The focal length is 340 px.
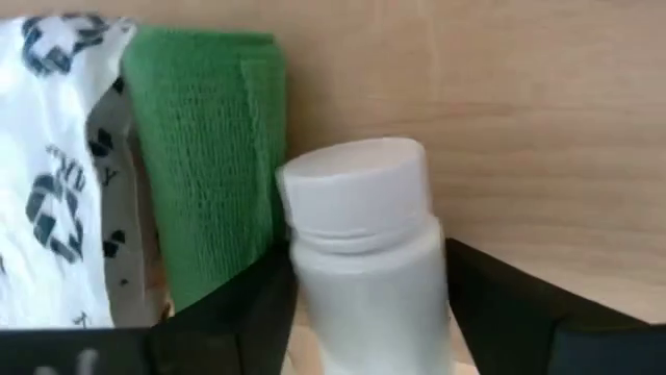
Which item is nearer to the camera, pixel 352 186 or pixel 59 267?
pixel 352 186

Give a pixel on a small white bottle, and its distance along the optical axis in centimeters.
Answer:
[358, 240], 8.1 centimeters

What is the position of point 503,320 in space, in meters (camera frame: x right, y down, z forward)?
(0.037, 0.028, 0.073)

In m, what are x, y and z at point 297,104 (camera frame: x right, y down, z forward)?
(-0.012, -0.027, 0.104)

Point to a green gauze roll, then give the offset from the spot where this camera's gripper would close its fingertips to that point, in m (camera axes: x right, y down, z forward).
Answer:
(208,156), offset (-0.042, -0.028, -0.024)

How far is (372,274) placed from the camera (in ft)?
0.267

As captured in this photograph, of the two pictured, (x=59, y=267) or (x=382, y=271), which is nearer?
(x=382, y=271)

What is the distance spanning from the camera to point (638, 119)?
78mm

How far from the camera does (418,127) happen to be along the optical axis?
94mm

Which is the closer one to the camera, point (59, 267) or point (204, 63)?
point (204, 63)

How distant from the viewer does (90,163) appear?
0.294 feet

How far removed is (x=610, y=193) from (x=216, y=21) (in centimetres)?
12.0

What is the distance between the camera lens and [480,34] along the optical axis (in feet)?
0.269

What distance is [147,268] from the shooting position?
0.348 ft

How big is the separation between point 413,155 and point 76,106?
0.088 m

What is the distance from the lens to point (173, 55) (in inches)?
3.06

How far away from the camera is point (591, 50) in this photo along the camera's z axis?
0.076 meters

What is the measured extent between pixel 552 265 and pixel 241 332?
3.42 inches

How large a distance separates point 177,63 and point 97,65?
0.097 ft
